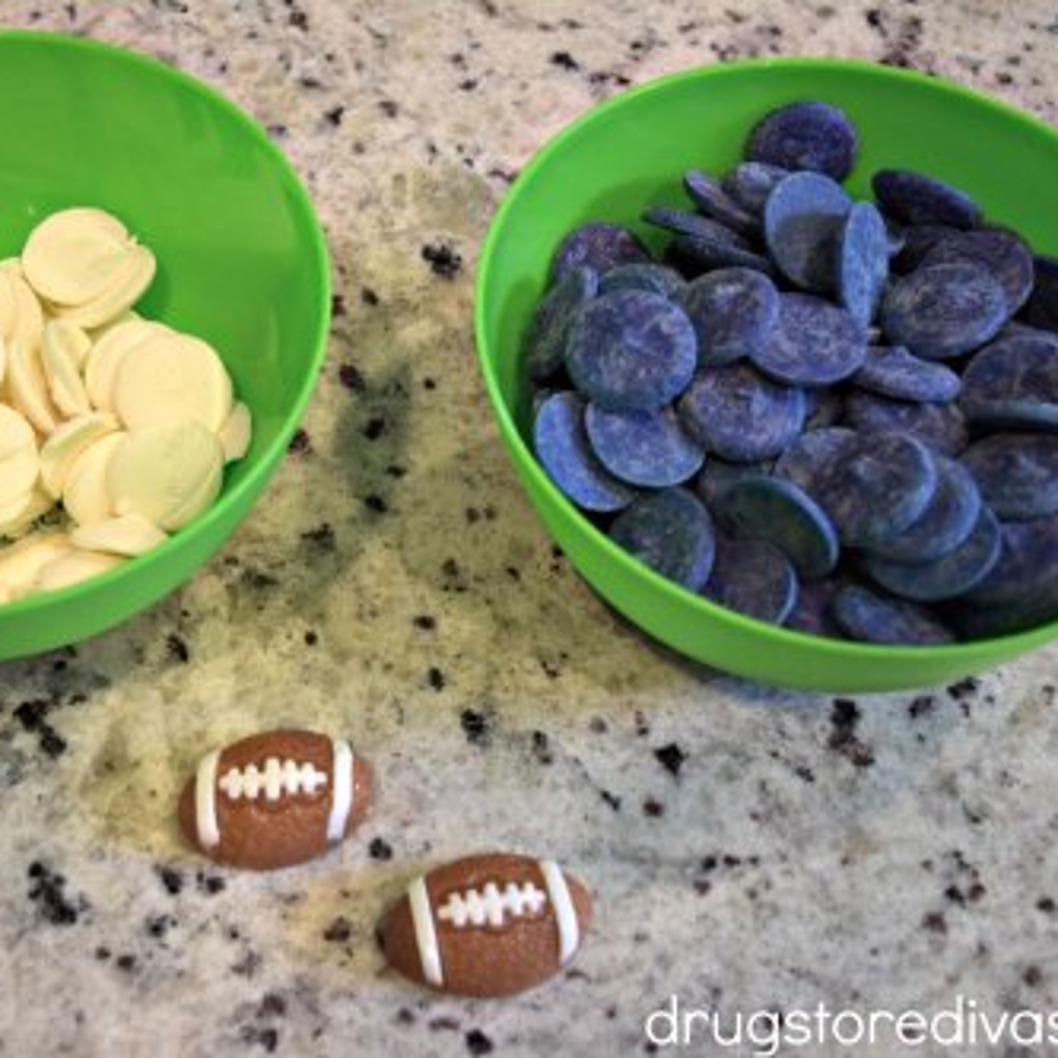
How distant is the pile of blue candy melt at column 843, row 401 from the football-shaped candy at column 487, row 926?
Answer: 12.9 centimetres
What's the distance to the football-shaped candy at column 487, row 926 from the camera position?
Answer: 37.3 centimetres
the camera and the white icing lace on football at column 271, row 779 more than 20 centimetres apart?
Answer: yes
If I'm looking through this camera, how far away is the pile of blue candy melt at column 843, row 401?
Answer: 41.5 centimetres
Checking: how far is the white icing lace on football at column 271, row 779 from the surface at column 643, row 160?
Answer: 15.7 centimetres
